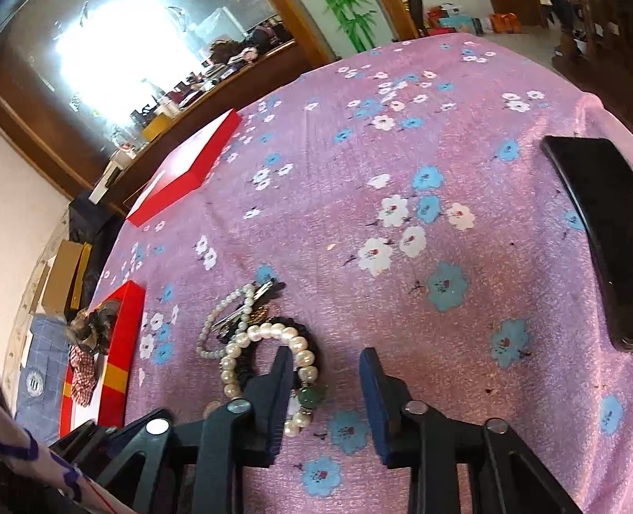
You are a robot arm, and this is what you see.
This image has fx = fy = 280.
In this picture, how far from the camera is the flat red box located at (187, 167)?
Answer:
40.2 cm
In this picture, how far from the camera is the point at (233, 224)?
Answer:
27.5 cm
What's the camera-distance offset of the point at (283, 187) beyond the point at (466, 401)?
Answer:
17.3 cm
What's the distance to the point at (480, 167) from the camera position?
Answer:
16.3 cm
